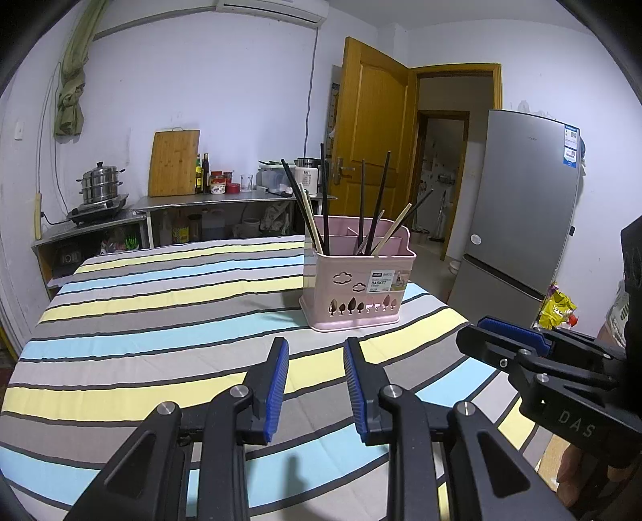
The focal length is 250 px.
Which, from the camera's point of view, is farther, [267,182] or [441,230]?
[441,230]

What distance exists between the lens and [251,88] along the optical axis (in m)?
1.29

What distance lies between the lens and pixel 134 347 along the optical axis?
0.24 meters

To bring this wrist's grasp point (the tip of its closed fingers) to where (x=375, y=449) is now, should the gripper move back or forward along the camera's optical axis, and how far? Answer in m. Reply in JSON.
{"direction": "forward", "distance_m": 0.050}

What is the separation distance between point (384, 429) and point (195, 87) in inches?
73.07

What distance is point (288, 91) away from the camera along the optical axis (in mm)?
1418

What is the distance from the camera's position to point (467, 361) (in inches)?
11.48

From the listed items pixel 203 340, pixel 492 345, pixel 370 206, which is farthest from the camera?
pixel 370 206

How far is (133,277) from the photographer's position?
0.40m

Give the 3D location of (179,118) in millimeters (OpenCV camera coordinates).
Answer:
(-893, -1042, 1148)

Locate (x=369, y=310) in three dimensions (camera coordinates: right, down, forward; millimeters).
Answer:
(74, 44, 349)

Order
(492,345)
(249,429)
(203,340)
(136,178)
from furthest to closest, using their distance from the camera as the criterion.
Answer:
(136,178) > (203,340) > (492,345) > (249,429)

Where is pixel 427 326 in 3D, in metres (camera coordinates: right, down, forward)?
(0.174, 0.073, 0.362)

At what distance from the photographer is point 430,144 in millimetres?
3081

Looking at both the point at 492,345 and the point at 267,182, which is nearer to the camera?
the point at 492,345

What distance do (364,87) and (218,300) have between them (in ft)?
5.75

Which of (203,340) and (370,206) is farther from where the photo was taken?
(370,206)

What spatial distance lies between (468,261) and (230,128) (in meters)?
1.66

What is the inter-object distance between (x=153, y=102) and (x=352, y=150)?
4.623 feet

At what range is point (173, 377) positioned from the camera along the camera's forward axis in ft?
0.73

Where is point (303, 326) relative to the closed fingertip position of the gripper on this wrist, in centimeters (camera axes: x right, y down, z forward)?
(-2.0, 3.0, 20.6)

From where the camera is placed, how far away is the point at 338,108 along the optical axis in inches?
53.18

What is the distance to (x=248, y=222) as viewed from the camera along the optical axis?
1607 mm

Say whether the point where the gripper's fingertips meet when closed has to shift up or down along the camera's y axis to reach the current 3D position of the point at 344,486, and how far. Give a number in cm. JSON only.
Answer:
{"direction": "down", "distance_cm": 13.2}

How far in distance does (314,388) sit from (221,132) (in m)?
1.69

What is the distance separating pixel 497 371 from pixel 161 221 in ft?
5.29

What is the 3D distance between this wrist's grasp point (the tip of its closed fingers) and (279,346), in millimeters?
26
